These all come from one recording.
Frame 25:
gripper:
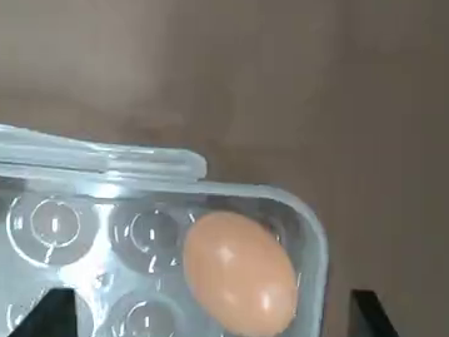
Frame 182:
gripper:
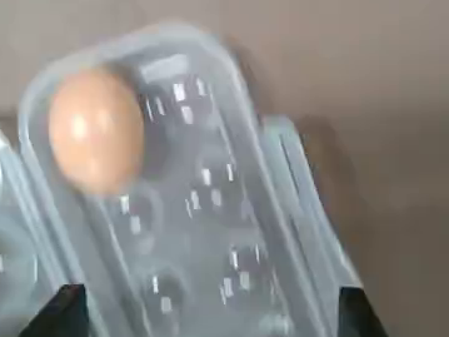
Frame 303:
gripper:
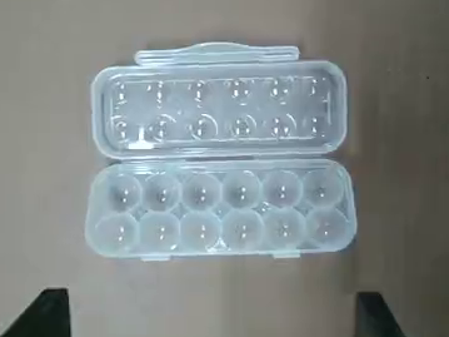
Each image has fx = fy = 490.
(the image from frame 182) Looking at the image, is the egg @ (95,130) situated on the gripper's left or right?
left
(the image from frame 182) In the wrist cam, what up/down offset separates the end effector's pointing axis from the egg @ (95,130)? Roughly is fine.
up by 0.05 metres
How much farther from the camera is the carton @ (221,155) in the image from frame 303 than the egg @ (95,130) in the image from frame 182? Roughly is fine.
0.38 metres
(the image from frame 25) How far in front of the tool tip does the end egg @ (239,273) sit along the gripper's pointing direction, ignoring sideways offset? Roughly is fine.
0.04 metres
